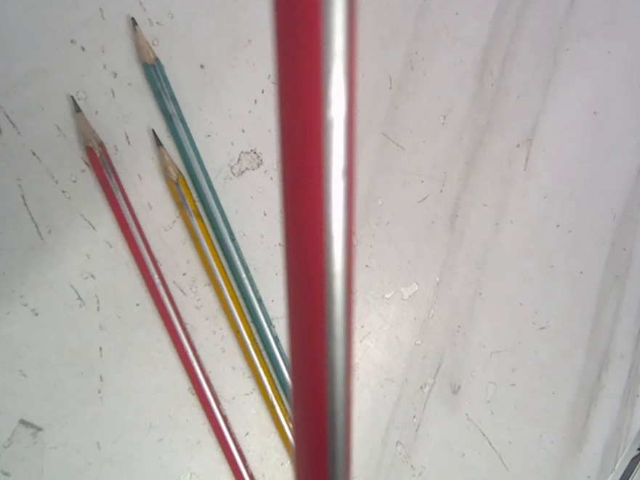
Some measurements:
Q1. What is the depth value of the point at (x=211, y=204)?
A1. 20.3 cm.

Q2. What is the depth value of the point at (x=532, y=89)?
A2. 26.7 cm.

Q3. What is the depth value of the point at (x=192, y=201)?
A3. 20.1 cm.

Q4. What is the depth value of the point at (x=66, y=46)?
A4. 18.7 cm.

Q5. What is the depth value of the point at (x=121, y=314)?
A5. 19.5 cm.

